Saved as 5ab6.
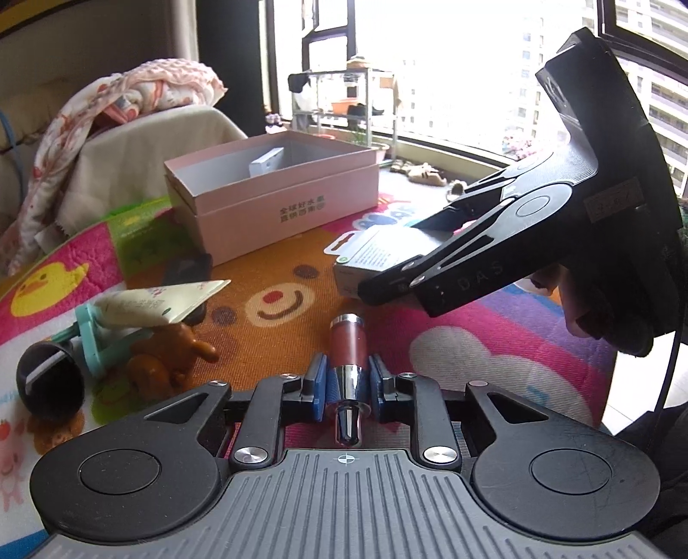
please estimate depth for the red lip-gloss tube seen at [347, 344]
13.7 cm
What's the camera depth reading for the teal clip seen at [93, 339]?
16.9 cm
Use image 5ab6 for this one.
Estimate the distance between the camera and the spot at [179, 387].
16.8 cm
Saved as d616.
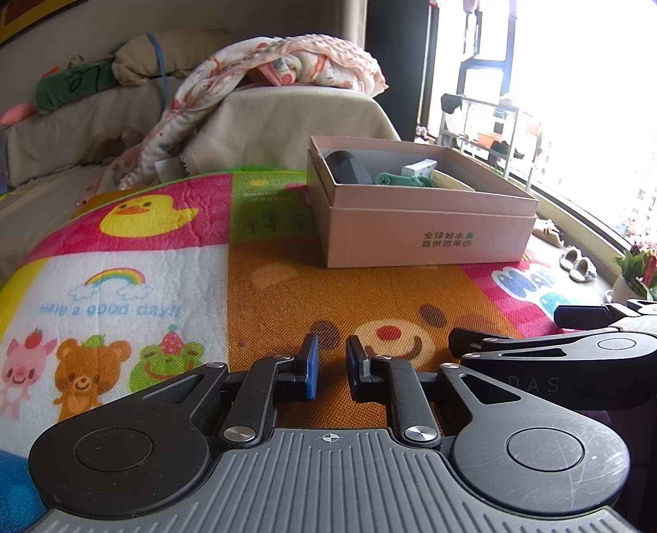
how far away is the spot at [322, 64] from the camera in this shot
45.0 cm
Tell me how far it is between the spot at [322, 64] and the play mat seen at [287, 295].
44.6 cm
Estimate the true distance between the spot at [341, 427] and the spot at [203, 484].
10.1 cm
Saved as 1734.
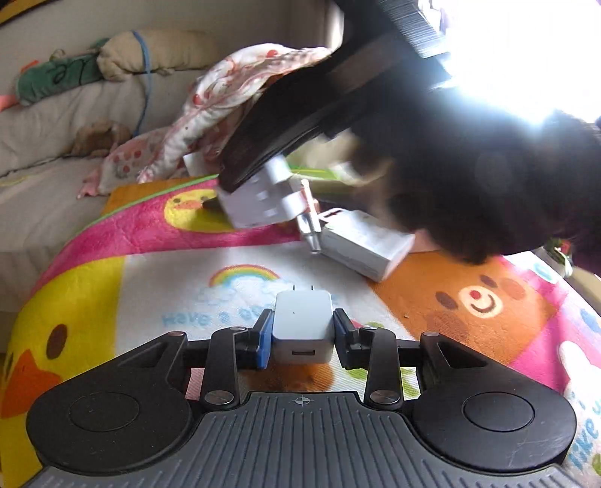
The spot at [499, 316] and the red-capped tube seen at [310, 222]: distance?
19.9 cm
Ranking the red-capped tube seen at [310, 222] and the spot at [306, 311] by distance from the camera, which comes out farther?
the red-capped tube seen at [310, 222]
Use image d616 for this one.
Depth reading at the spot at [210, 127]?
39.8 cm
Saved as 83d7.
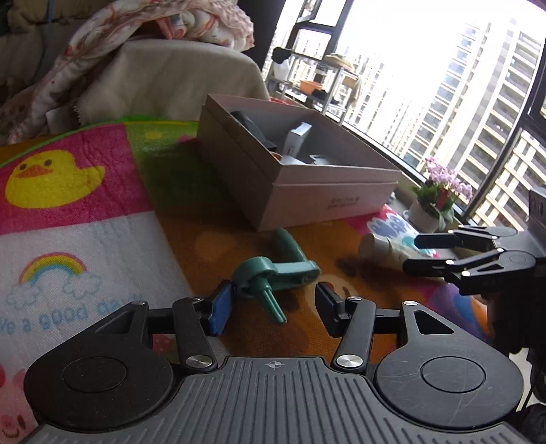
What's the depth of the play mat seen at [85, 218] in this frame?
17.2 cm
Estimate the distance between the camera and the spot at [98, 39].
25.3 cm
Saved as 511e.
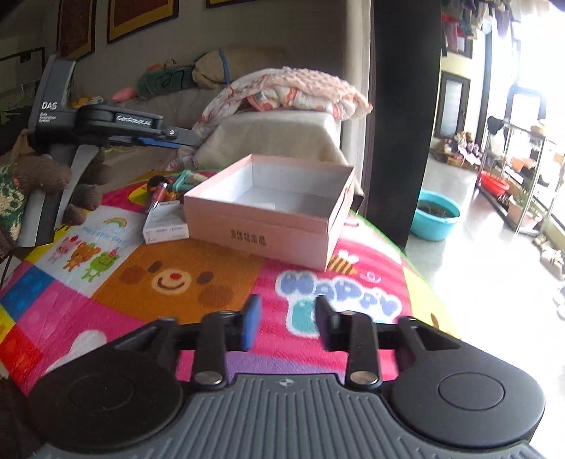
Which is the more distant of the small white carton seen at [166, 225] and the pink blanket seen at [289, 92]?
the pink blanket
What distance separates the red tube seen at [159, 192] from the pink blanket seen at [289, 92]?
36.6 cm
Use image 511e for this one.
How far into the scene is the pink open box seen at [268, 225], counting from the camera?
30.3 cm
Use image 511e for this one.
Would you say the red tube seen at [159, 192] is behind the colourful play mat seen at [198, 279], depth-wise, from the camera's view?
yes
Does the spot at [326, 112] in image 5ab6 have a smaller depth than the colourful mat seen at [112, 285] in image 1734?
no
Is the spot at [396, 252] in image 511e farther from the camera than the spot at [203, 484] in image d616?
yes
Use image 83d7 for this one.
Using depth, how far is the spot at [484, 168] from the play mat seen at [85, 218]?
251.1 cm
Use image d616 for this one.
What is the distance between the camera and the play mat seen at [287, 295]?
21.2 cm
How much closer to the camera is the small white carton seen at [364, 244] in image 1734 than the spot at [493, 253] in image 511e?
100.4 cm
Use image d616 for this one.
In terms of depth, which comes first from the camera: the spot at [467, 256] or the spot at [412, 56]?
the spot at [467, 256]
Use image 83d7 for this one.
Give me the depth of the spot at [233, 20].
38.0 cm
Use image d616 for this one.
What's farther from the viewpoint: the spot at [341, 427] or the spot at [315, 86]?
the spot at [315, 86]
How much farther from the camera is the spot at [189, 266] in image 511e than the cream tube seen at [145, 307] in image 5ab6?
16.3 cm
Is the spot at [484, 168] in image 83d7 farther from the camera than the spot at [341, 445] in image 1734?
yes
